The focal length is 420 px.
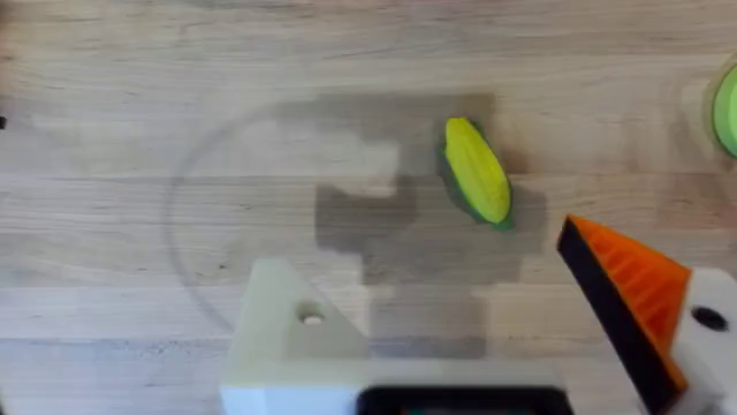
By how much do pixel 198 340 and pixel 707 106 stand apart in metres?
0.46

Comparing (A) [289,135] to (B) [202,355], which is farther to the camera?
(B) [202,355]

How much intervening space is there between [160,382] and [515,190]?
0.34 m

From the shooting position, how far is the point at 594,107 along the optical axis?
0.33 metres

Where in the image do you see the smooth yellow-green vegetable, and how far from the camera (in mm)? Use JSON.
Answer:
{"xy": [477, 171], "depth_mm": 293}

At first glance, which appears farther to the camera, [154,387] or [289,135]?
[154,387]

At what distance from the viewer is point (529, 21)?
1.059 ft

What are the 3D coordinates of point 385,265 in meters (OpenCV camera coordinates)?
(0.017, 0.045, 0.349)

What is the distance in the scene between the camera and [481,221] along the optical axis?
0.34 meters

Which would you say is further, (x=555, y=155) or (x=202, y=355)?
(x=202, y=355)

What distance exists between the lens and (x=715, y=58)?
324 millimetres

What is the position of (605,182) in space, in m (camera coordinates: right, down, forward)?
(0.193, -0.023, 0.338)

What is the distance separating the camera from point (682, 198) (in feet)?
1.11

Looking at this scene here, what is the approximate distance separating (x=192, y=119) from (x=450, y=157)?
8.11 inches

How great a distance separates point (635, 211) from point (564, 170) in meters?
0.07

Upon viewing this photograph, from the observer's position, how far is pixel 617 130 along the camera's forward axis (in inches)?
13.08

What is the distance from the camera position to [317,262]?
350 mm

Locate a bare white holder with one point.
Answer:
(302, 338)

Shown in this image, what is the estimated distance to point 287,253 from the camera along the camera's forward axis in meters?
0.35
